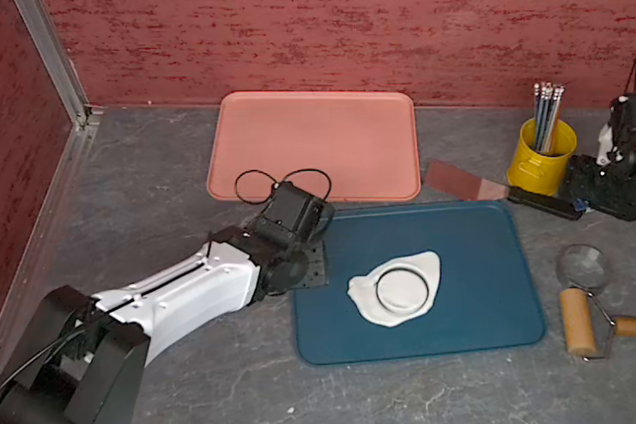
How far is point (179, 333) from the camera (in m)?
0.559
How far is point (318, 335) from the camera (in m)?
0.928
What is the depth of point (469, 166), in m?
1.149
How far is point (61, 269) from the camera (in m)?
1.018
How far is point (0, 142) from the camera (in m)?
0.990
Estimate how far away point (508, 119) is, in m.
1.223
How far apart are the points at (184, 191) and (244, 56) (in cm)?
27.9
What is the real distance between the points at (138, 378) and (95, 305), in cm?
6.7
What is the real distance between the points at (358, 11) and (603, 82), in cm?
51.2
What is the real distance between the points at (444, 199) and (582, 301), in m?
0.285
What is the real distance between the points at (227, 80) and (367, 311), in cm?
54.9
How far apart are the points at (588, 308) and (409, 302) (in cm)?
26.8
